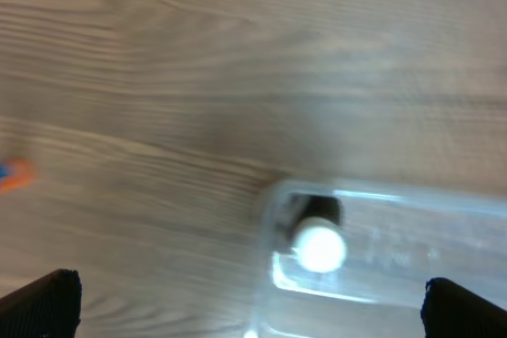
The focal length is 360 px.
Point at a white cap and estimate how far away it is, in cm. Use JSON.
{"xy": [319, 244], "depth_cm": 21.6}
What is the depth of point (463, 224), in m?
0.323
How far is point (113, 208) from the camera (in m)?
0.346
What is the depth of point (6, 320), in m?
0.068
